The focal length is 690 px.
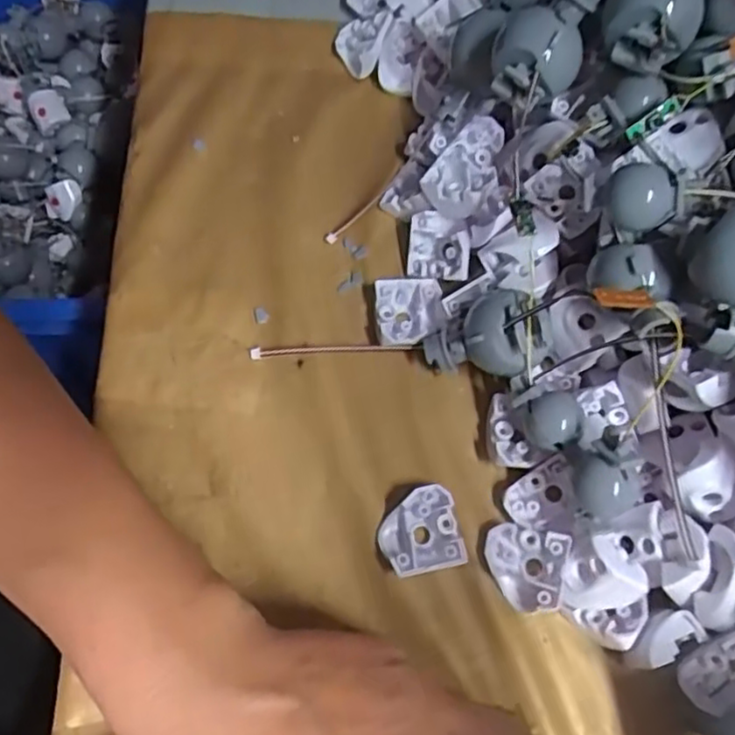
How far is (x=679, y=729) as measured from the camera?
266mm

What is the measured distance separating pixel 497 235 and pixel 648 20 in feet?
0.334

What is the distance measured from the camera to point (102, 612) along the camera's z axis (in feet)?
0.626

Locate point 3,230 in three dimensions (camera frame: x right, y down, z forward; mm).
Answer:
(-311, -117, 592)

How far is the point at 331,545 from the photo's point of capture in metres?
0.284

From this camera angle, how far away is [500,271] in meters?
0.315

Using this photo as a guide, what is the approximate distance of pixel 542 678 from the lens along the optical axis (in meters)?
0.273

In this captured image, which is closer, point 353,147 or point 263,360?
point 263,360

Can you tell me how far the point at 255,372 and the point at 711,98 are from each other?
0.730ft

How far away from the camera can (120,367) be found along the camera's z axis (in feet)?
1.012

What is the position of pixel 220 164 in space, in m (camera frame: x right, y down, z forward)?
(-0.076, -0.105, 0.359)

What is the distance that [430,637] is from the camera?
10.95 inches

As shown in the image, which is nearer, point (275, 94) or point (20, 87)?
point (275, 94)

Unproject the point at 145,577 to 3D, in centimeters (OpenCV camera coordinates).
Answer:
(-6.4, 6.0, 19.9)

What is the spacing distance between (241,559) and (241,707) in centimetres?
10.2

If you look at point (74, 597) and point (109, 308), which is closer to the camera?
point (74, 597)

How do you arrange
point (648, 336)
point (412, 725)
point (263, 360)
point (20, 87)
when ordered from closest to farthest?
point (412, 725), point (648, 336), point (263, 360), point (20, 87)

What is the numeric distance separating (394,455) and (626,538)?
0.100 metres

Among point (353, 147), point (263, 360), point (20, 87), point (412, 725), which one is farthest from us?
point (20, 87)

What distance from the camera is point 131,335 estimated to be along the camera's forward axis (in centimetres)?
31.5

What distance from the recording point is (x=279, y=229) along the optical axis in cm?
34.4

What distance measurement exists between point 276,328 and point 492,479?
11.9cm
